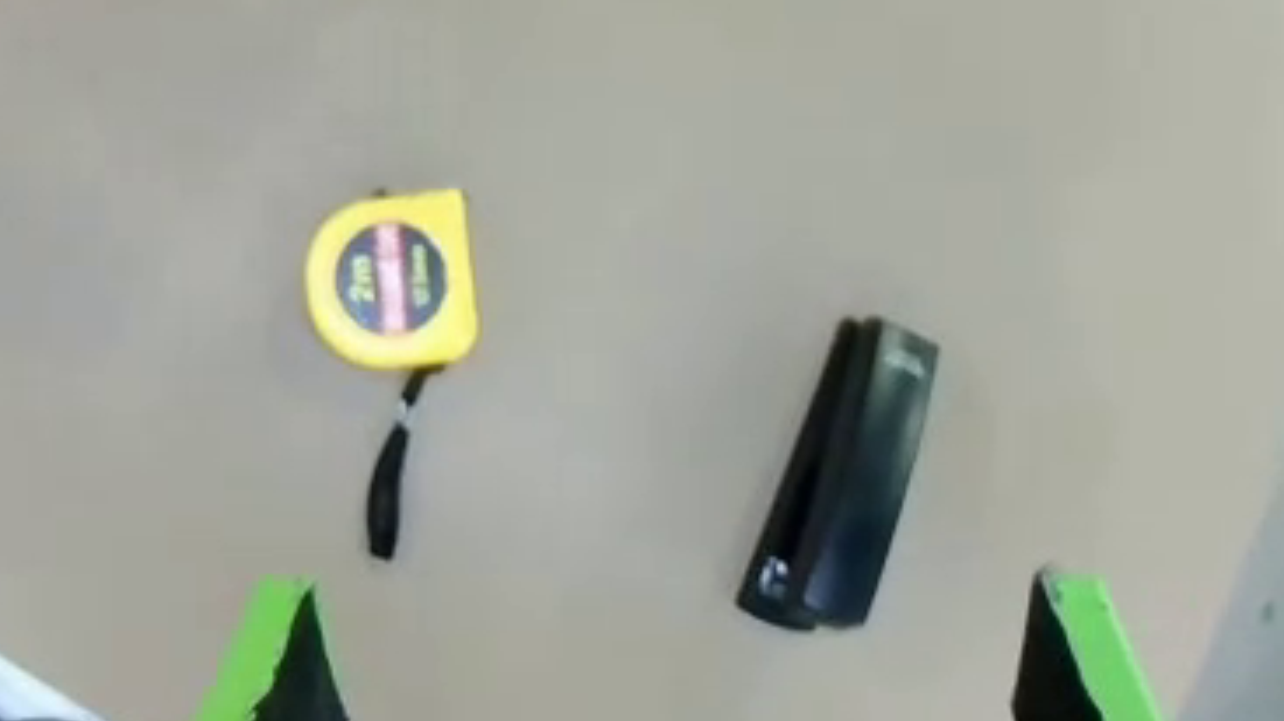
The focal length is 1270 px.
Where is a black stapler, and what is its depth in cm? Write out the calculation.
Pixel: (816, 565)
Edge pixels: (793, 628), (906, 330)
Apparent span = √((906 − 793)² + (628 − 330)²) = 319 px
Actual span ≈ 11.6 cm
Depth = focal length × actual span ÷ apparent span = 1270 × 11.6 ÷ 319 = 46.2 cm
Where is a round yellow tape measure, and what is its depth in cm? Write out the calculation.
Pixel: (390, 260)
Edge pixels: (380, 196), (399, 370)
Apparent span = √((399 − 380)² + (370 − 196)²) = 175 px
Actual span ≈ 6.0 cm
Depth = focal length × actual span ÷ apparent span = 1270 × 6.0 ÷ 175 = 43.5 cm
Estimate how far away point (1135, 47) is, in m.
0.551
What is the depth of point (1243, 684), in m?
1.559
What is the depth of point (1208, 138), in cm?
55.6
